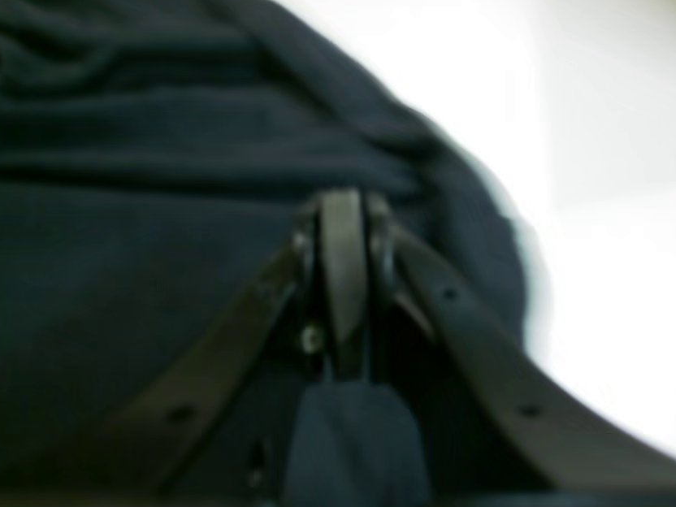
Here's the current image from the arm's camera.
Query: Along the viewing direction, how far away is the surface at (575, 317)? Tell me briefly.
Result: Its depth is about 191 mm.
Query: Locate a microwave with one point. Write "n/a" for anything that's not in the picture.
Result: n/a
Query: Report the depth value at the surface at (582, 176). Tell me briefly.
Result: Roughly 220 mm from the viewpoint.
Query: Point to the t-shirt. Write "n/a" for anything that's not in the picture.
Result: (82, 251)
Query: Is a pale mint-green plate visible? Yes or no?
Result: no
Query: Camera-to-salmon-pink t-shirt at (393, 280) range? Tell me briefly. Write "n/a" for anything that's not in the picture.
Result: n/a
